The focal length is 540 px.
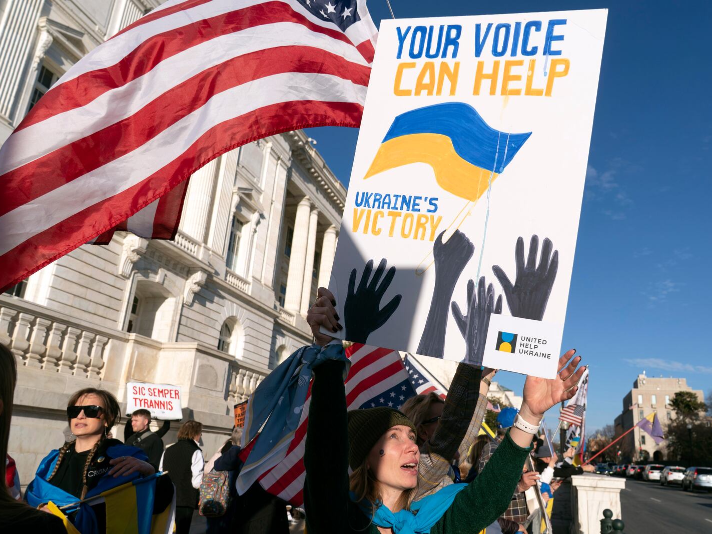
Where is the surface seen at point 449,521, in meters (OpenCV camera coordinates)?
(0.34, 0.94, 1.98)

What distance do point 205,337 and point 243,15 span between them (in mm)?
20025

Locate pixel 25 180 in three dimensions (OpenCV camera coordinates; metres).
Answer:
(-1.70, -0.45, 2.81)

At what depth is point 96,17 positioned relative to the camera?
17.1 meters

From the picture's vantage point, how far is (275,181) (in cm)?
2937

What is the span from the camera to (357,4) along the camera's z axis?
4.27m

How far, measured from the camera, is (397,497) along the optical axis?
215cm

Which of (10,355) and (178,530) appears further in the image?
(178,530)

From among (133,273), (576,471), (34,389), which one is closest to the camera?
(576,471)

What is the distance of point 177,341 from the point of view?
20.7 m

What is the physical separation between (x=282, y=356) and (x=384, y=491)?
29049 millimetres

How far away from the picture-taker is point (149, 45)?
11.1 feet

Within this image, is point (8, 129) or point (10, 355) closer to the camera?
point (10, 355)

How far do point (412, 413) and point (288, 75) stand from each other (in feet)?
7.99

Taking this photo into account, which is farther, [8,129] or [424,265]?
[8,129]

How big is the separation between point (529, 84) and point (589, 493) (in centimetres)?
706

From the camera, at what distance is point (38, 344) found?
1285 cm

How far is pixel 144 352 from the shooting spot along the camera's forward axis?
1709cm

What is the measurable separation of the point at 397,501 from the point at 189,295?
1995cm

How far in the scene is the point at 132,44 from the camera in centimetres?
334

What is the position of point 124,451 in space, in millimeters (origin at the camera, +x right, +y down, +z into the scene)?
(-1375, 1097, 3219)

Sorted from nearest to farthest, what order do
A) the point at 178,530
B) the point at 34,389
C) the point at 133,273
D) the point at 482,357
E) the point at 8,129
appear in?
the point at 482,357 < the point at 178,530 < the point at 34,389 < the point at 8,129 < the point at 133,273

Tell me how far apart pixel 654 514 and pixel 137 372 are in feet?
54.6
